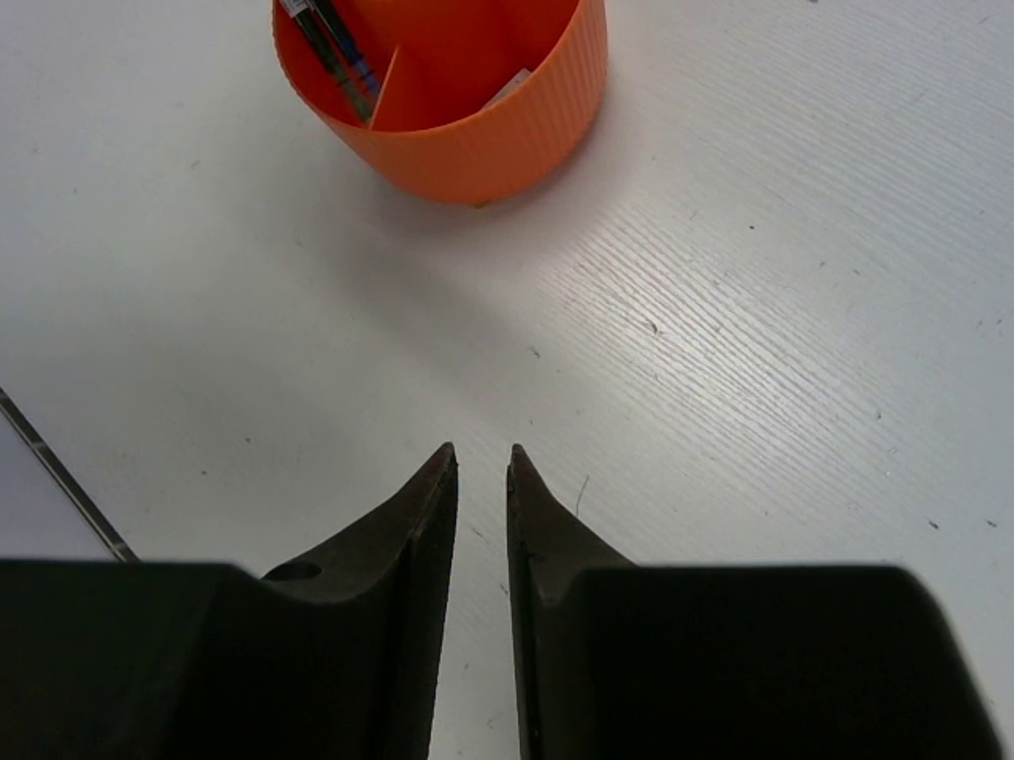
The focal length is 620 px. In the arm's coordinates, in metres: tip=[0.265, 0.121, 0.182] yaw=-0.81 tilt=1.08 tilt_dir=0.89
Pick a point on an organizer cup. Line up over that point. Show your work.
Organizer cup: pixel (491, 151)
Where the gripper would land: (578, 480)
Offset right in the image ≈ -0.025 m
Offset up in the image ≈ 0.139 m
Image right, in the arm's axes = (cos(yaw), sin(yaw)) = (cos(-0.81), sin(-0.81)) = (0.689, -0.724)
Image up, in the arm's axes = (-sin(yaw), cos(yaw)) = (0.724, 0.689)
Move = offset right × image right + offset up × image up = -0.025 × (0.689, -0.724) + 0.139 × (0.724, 0.689) = (0.083, 0.114) m
Target = tip + move = (0.265, 0.121) + (0.083, 0.114) = (0.348, 0.235) m
Length of the move = √(0.083² + 0.114²) = 0.141 m
Lined up before moving (within 0.02 m)? 0.141 ≥ 0.02, so no
